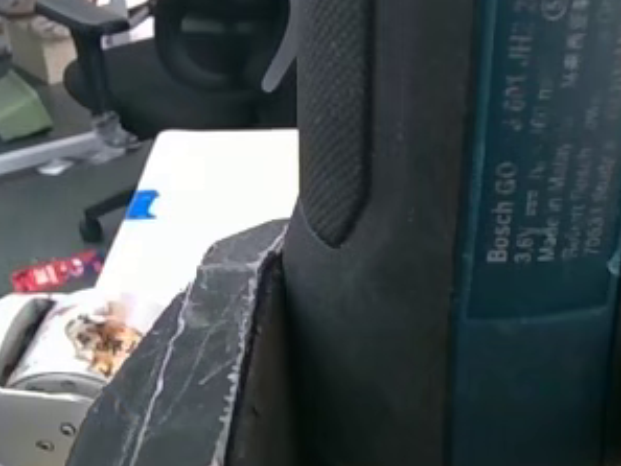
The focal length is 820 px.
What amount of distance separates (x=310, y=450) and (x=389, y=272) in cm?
2.5

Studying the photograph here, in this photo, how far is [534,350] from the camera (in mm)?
68

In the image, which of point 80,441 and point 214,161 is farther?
point 214,161

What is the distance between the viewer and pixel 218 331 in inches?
2.72

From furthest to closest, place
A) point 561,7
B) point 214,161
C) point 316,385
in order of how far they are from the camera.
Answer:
point 214,161, point 316,385, point 561,7

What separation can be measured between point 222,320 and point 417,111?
0.96 inches

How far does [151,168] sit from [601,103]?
1.988ft

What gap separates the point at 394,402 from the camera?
0.238 feet

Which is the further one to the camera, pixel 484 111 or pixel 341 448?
pixel 341 448

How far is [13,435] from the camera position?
13.26 inches

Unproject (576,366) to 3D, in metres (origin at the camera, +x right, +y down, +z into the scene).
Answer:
(0.023, 0.011, 0.069)

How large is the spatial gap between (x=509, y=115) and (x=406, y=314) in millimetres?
19

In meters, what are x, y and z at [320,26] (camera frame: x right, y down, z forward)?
(0.001, -0.016, 0.064)

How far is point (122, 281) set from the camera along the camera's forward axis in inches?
20.12

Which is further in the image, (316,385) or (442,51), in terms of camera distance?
(316,385)

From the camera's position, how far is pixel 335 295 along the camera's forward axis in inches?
2.83

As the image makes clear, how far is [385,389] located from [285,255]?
16 millimetres

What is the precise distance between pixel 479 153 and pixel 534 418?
0.026 meters

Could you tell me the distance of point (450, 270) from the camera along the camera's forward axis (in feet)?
0.212

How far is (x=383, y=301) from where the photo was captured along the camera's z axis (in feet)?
0.225

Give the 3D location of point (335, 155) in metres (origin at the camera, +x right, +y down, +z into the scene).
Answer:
(0.002, -0.006, 0.067)

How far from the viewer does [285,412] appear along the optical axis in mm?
78

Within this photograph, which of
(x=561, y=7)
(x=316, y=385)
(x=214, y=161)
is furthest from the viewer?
(x=214, y=161)
